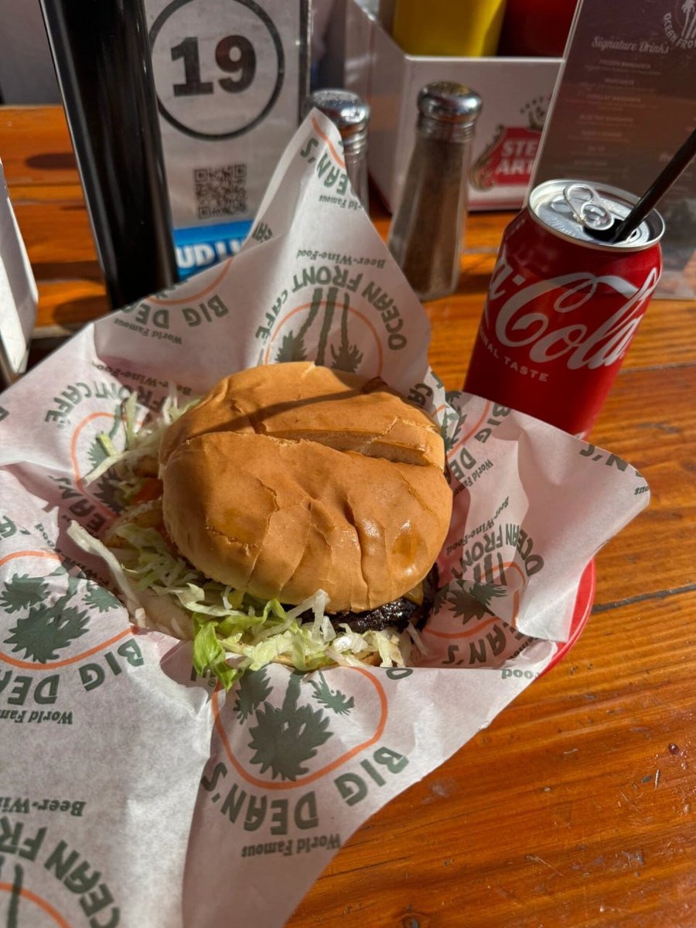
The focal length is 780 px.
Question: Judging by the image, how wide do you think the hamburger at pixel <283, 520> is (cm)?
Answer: It measures about 12.1 centimetres.

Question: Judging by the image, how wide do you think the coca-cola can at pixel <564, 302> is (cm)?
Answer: It measures about 6.5 centimetres.

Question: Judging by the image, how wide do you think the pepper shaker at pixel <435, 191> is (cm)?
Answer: It measures about 3.8 centimetres.

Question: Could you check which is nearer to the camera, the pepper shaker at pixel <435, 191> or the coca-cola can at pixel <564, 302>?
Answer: That would be the coca-cola can.

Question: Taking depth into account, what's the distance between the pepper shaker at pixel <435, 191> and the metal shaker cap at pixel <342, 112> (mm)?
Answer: About 74 millimetres, straight-line.

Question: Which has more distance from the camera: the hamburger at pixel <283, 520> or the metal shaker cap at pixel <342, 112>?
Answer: It would be the metal shaker cap.

